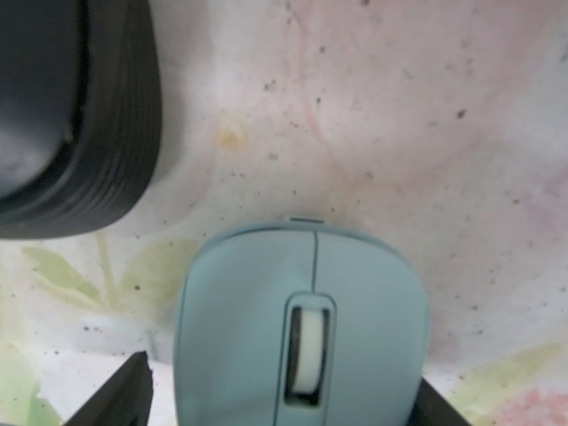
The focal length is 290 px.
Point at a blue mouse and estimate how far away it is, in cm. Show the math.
Pixel: (303, 327)
Edge pixels: (175, 341), (427, 341)
Size in the image = 427 - 175 = 252 px
Actual size ≈ 5.5 cm
Depth = focal length * actual size / size in the image = 290 * 5.5 / 252 = 6.3 cm
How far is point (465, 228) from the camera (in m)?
0.08
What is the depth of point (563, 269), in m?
0.08
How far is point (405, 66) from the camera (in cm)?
6.4
